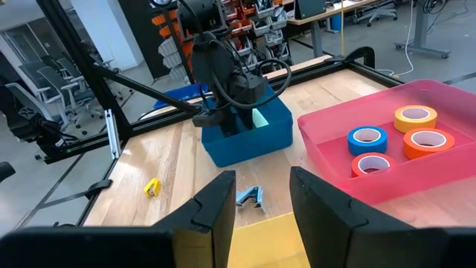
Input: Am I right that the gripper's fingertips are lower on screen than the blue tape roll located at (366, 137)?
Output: Yes.
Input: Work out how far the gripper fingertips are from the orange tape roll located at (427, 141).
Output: Approximately 38.3 cm.
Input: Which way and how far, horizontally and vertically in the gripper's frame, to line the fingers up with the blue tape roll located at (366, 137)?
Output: Shift 21.3 cm right and 9.5 cm down.
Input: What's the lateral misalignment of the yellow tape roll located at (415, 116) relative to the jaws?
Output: Just about 30.5 cm right.
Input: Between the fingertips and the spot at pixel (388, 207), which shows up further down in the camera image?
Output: The spot at pixel (388, 207) is further down in the camera image.
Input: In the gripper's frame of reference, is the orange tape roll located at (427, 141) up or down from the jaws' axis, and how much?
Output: You'd move 8.3 cm down.
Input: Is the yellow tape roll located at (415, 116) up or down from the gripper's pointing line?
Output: Move the gripper down.
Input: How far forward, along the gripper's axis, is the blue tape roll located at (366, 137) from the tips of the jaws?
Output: 29.7 cm more.
